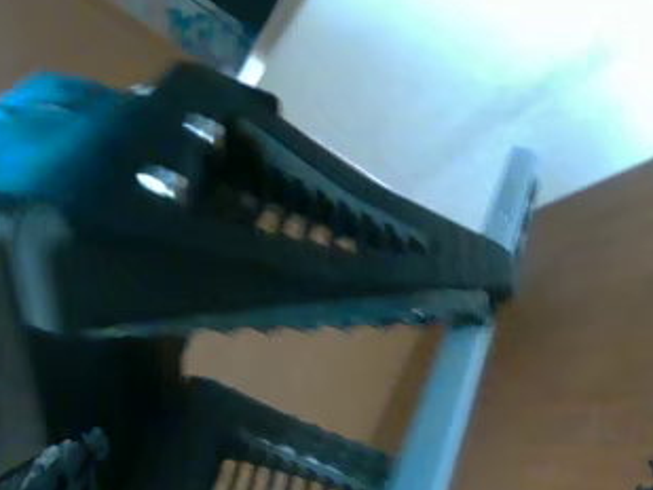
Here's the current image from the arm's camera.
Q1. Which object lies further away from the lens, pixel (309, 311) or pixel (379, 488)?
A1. Of the two, pixel (309, 311) and pixel (379, 488), the farther is pixel (379, 488).

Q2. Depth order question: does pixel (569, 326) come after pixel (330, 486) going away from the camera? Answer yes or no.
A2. Yes.

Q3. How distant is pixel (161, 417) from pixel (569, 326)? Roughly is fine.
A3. Between pixel (569, 326) and pixel (161, 417), the distance is 0.49 m.

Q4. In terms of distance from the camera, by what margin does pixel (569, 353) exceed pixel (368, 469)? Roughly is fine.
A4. The extra depth of pixel (569, 353) over pixel (368, 469) is 0.40 m.

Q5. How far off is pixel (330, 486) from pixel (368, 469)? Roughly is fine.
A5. As the crow flies, pixel (368, 469) to pixel (330, 486) is 0.01 m.

